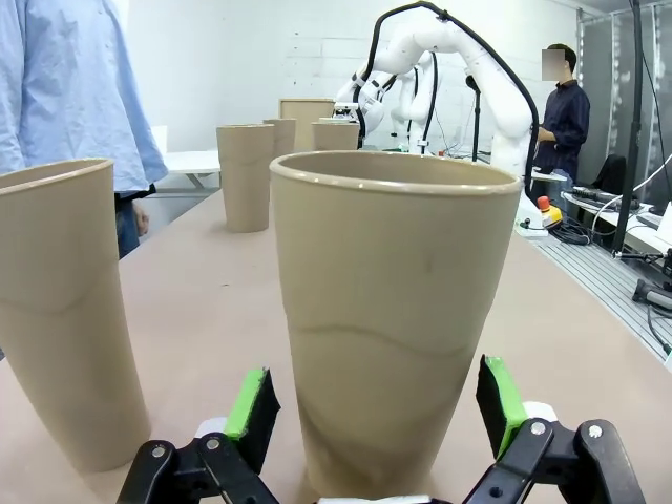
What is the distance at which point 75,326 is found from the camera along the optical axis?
0.137 meters

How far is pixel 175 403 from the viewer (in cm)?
22.9

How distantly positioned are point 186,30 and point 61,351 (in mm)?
2913

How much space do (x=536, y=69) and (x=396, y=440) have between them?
453.5 cm

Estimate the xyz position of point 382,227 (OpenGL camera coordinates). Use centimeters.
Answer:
(1.1, 0.8, -9.5)

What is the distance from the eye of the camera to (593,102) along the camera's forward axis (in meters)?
3.281

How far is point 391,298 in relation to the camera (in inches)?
4.08

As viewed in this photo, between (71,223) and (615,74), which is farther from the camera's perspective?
(615,74)

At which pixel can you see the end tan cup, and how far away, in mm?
(394,315), 106 mm

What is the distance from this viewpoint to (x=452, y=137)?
3.512m

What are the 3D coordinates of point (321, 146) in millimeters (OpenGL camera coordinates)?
(-27, 196, -644)

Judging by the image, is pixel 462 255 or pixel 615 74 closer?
pixel 462 255

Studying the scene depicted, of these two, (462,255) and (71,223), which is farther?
(71,223)

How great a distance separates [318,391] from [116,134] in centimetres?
74.3

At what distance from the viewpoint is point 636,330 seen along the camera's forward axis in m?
0.551

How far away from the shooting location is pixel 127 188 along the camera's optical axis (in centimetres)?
68.3

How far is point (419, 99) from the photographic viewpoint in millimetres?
2167

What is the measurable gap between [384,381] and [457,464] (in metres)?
0.121
